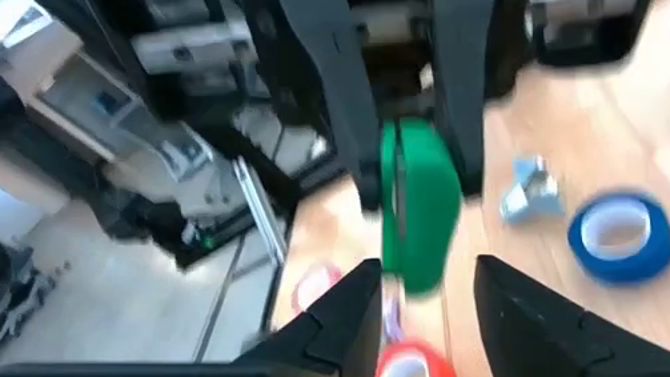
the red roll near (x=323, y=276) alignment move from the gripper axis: 3.0 in left and 7.0 in down
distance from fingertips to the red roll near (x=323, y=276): 14.1 in
